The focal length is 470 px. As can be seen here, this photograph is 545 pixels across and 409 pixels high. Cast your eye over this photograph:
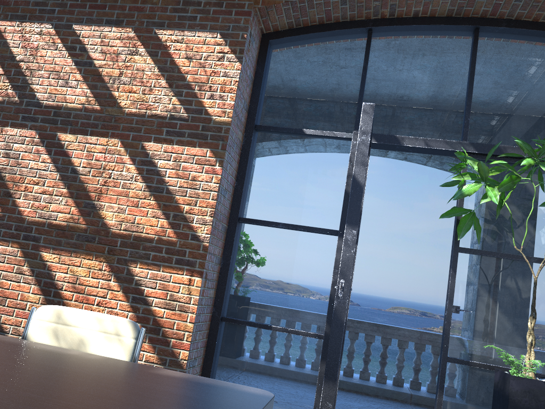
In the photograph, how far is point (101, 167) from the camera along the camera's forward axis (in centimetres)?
378

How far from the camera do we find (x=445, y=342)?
11.6ft

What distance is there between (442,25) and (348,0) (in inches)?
32.1

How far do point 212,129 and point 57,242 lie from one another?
4.98 feet

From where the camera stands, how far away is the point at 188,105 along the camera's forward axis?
3741mm

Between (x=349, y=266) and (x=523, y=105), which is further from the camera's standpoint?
(x=523, y=105)

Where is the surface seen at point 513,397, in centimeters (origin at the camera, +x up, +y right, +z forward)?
(-102, 142, 278)

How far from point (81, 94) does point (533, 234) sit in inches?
149

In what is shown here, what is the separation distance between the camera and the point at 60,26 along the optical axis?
161 inches

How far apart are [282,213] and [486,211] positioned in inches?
63.3

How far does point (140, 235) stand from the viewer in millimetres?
3622

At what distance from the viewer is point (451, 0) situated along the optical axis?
370 centimetres

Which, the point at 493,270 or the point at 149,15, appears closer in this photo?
the point at 493,270

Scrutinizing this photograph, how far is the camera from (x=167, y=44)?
3870 mm

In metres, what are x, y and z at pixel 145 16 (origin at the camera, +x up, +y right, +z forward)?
(1.73, -1.07, 3.95)

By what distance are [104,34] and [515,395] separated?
160 inches

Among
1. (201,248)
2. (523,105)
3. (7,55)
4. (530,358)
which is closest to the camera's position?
(530,358)

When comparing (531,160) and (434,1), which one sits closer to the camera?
(531,160)

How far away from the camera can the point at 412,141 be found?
3779 millimetres

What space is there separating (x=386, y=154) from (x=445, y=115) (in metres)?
3.74

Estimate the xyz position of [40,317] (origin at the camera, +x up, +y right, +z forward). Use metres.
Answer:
(-0.41, -1.02, 2.08)

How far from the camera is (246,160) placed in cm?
400

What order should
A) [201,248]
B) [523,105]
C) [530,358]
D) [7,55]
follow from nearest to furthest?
[530,358] < [201,248] < [523,105] < [7,55]
